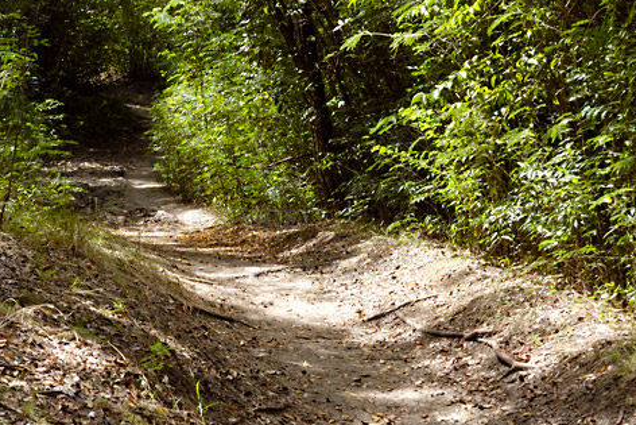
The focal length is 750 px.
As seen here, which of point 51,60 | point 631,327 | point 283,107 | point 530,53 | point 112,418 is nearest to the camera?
point 112,418

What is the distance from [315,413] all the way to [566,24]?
376 cm

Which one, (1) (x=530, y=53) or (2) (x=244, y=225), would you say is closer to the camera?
(1) (x=530, y=53)

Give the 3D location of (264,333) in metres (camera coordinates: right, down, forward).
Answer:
(-0.55, 1.23, 7.60)

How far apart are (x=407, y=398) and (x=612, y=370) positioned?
165cm

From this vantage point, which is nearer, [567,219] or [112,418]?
[112,418]

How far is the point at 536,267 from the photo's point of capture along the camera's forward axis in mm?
7354

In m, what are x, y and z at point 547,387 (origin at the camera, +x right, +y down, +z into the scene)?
(1.67, 1.29, 5.74)

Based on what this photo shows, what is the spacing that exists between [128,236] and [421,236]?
5.46 metres

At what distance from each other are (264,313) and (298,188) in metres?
5.24

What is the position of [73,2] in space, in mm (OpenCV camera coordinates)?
(-6511, -5592, 19501)

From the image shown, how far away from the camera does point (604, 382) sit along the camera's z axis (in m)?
5.36

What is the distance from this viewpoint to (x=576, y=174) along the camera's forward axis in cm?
629

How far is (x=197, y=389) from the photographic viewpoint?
16.9 feet

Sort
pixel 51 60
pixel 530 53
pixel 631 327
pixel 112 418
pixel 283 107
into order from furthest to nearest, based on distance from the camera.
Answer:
pixel 51 60 → pixel 283 107 → pixel 530 53 → pixel 631 327 → pixel 112 418

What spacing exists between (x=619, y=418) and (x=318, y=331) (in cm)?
358

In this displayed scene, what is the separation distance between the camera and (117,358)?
482 cm

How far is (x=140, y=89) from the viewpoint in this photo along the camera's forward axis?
32360 millimetres

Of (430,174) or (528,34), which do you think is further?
(430,174)

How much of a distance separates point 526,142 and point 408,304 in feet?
7.19

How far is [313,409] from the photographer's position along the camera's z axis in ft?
19.5

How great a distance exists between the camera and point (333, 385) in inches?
258

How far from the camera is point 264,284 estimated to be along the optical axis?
993 cm
